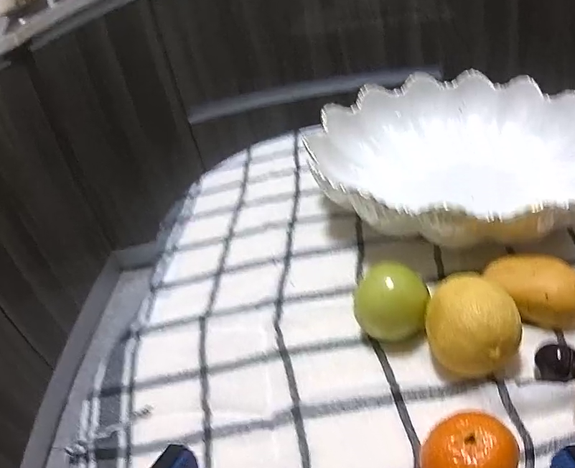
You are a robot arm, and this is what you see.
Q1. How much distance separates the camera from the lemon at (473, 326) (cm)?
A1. Approximately 21.0 cm

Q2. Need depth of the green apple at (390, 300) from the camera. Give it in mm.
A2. Approximately 252 mm

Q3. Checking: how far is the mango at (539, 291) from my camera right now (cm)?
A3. Approximately 23.7 cm

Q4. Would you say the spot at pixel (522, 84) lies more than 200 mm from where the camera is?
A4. Yes

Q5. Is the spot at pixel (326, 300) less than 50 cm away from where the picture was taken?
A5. Yes

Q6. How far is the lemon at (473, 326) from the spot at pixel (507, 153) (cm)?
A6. Approximately 28.6 cm

